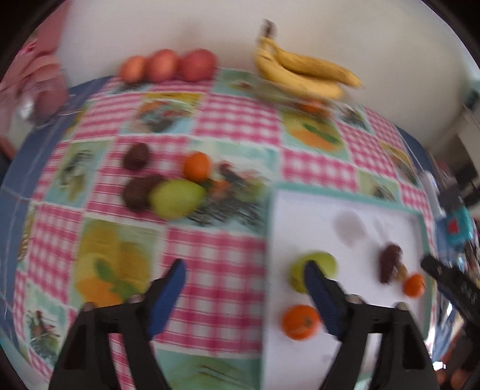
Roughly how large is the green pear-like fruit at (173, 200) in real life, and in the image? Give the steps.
True size ≈ 4.4 cm
Edge pixels: (159, 217), (191, 181)
Size in pixels = √((191 − 159)² + (217 − 181)²) = 48 px
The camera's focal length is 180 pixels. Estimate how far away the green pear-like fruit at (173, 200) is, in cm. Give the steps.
Depth = focal length × true size ÷ size in pixels = 180 × 4.4 ÷ 48 = 16.5 cm
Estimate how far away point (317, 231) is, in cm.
19.1
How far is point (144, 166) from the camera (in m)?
0.18
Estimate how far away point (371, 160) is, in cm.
24.8
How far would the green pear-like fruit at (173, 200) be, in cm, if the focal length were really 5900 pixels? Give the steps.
Depth = focal length × true size ÷ size in pixels = 5900 × 4.4 ÷ 48 = 540.8 cm
